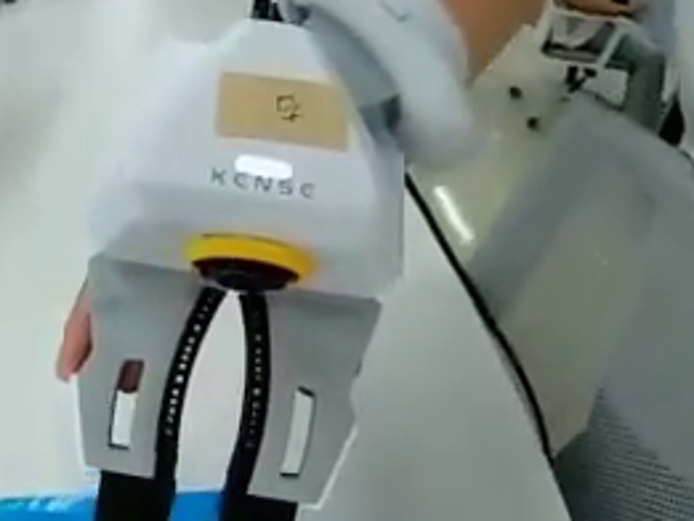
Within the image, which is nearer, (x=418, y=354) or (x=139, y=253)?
(x=139, y=253)

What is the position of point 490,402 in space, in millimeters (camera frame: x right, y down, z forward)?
(94, 86, 340)

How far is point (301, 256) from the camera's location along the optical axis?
0.110 metres

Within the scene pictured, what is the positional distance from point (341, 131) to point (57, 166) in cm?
53.5

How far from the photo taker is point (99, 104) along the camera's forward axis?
664 mm

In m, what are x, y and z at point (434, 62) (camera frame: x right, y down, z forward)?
(0.021, -0.042, 0.116)

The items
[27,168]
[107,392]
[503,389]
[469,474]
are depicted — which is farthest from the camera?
[27,168]

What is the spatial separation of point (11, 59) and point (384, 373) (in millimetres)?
927

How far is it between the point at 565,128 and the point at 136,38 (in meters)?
0.802

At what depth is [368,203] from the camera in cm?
10.7

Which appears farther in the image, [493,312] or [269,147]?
[493,312]

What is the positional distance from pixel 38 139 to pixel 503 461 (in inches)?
23.63

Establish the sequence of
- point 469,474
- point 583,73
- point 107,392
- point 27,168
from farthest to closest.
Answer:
point 583,73
point 27,168
point 469,474
point 107,392

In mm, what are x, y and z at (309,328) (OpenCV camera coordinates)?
(-11, 19, 161)

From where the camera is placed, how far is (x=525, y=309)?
0.395 metres

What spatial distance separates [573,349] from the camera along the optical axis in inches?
14.24

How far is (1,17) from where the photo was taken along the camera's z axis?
117.2 cm

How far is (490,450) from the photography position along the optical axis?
313 millimetres

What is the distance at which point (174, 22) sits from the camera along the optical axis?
0.965 m

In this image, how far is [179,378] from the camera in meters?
0.155

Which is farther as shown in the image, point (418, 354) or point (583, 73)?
point (583, 73)

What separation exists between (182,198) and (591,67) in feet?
7.454

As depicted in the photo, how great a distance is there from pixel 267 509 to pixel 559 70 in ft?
10.766
